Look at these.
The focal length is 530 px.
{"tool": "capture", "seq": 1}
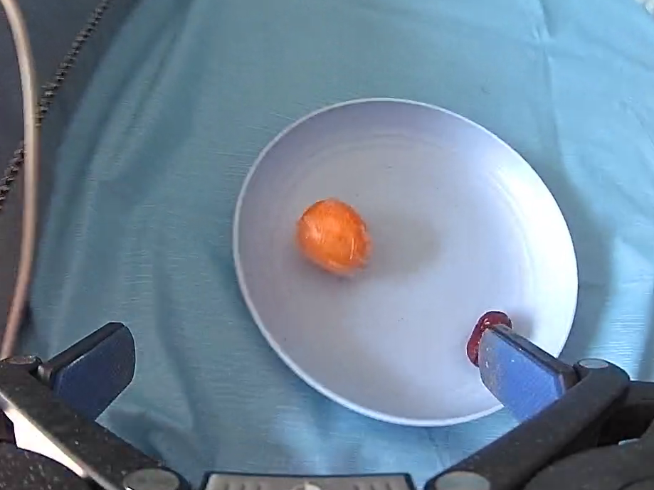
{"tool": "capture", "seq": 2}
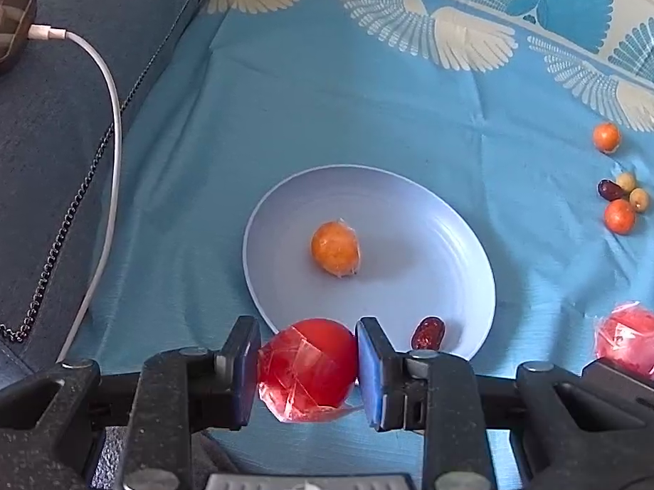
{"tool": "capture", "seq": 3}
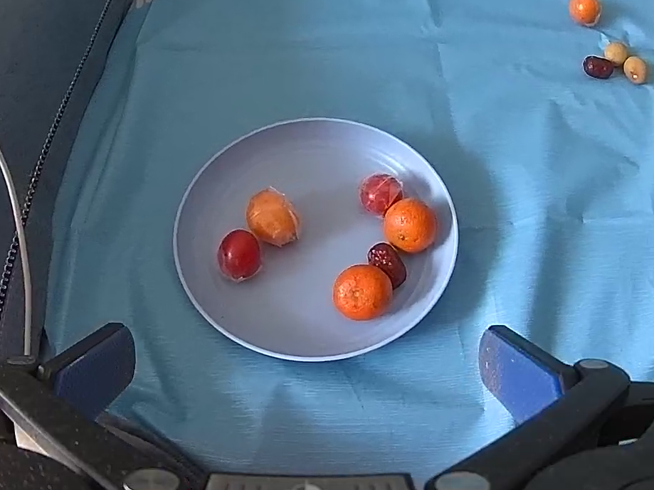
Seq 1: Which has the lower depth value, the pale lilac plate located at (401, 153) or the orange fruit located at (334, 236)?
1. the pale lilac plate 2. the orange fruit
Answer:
2.
